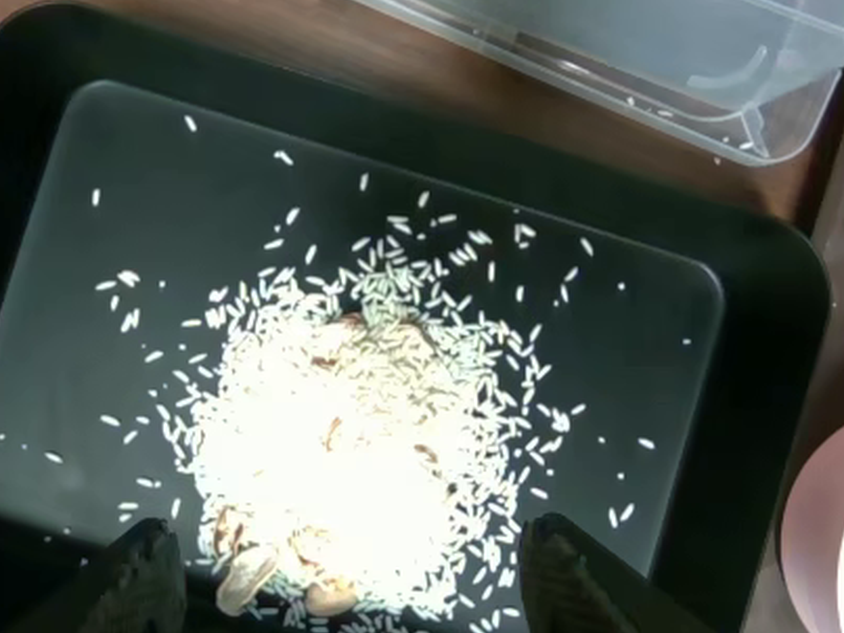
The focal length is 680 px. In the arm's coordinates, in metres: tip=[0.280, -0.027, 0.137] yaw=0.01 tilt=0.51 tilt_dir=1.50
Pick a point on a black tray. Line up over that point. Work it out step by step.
Black tray: pixel (681, 338)
Spot straight below the gripper: (322, 431)
Gap right in the picture ≈ 0.128 m
Gap up in the picture ≈ 0.034 m
Picture right, in the arm's axes = (cos(yaw), sin(yaw)) = (cos(0.01), sin(0.01)) = (1.000, 0.010)
Picture up, in the arm's axes = (-sin(yaw), cos(yaw)) = (-0.010, 1.000)
Move = gap right × picture right + gap up × picture up = 0.128 × (1.000, 0.010) + 0.034 × (-0.010, 1.000) = (0.128, 0.035) m
Target = tip + move = (0.280, -0.027) + (0.128, 0.035) = (0.408, 0.008) m
Length of the move = √(0.128² + 0.035²) = 0.133 m
Lined up before moving (within 0.02 m)? 0.133 ≥ 0.02, so no
